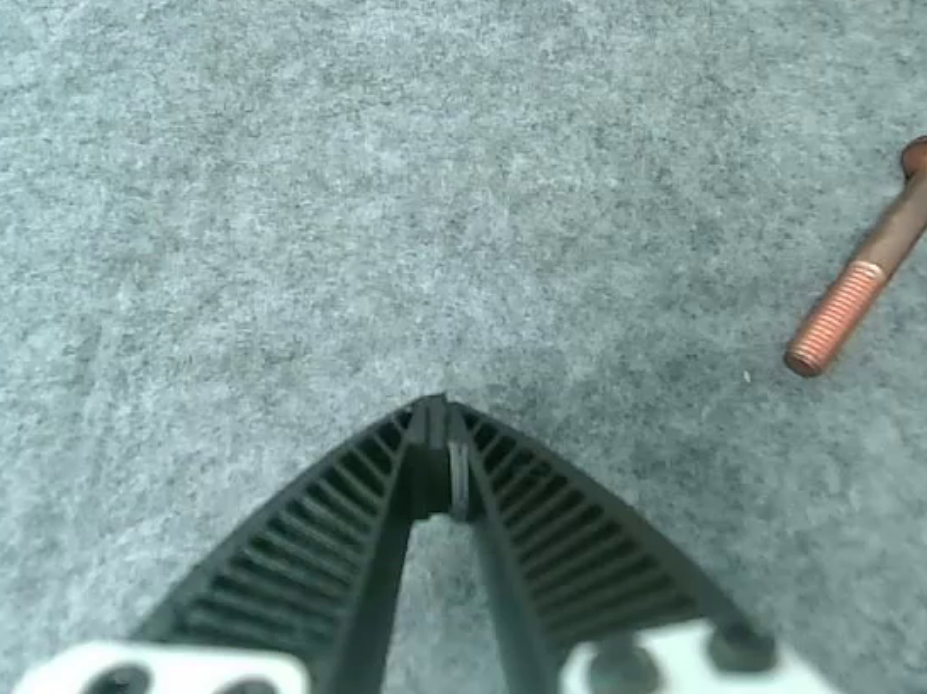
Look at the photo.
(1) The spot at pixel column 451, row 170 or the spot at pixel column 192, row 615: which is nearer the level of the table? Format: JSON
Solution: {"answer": "spot at pixel column 451, row 170"}
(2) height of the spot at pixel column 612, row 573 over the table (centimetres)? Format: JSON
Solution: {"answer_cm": 7.7}
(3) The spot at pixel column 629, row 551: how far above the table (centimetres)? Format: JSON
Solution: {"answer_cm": 7.4}
